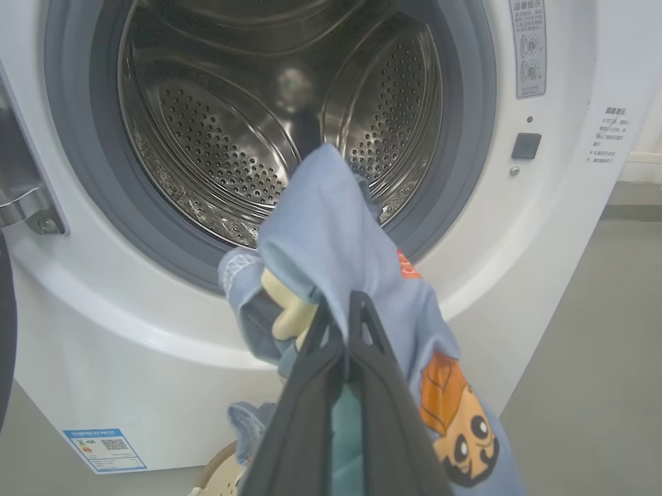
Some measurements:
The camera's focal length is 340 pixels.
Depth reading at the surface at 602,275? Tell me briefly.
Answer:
Estimated at 37.7 inches.
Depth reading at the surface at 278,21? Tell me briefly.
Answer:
Estimated at 20.5 inches.
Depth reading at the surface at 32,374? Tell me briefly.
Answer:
Estimated at 14.0 inches.
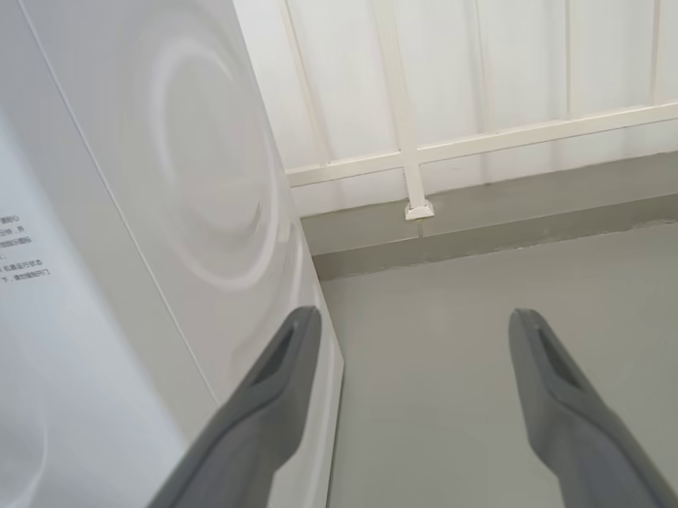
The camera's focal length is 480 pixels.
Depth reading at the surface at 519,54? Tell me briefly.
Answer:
Estimated at 43.9 inches.
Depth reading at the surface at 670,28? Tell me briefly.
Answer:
Estimated at 41.3 inches.
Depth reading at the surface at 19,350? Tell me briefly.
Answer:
Estimated at 12.7 inches.
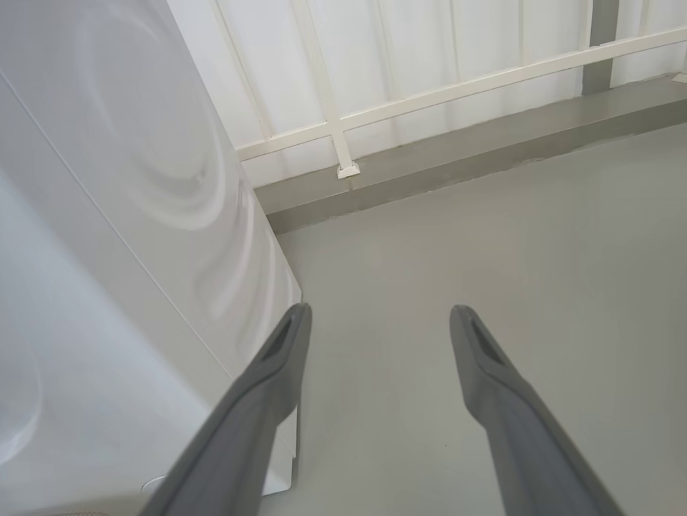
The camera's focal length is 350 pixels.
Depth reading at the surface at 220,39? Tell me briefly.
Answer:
Estimated at 40.7 inches.
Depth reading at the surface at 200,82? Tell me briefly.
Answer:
Estimated at 23.0 inches.
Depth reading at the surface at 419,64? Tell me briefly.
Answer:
Estimated at 43.3 inches.
